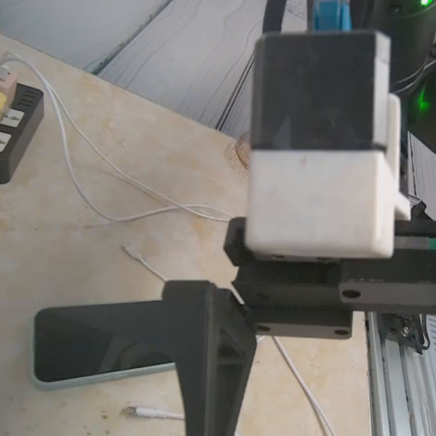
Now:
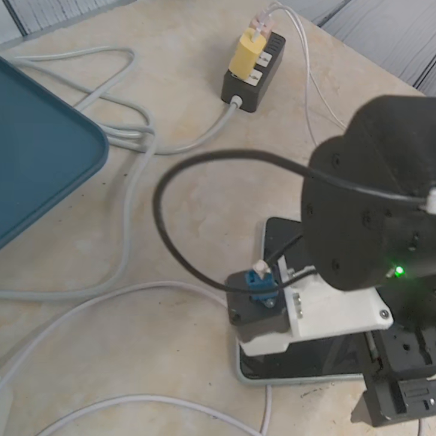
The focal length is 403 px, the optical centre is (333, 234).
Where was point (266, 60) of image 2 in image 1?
[15, 118]
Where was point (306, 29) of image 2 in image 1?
[77, 77]
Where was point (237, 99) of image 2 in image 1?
out of view
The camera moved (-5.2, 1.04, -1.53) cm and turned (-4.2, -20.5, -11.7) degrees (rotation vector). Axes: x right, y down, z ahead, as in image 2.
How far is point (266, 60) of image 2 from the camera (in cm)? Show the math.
In image 1: (15, 118)
Lens distortion: small, but non-square pixels can throw off triangulation
Depth: about 54.1 cm
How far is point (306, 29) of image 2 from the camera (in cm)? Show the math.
In image 1: (77, 77)
Lens distortion: small, but non-square pixels can throw off triangulation
Depth: about 68.9 cm
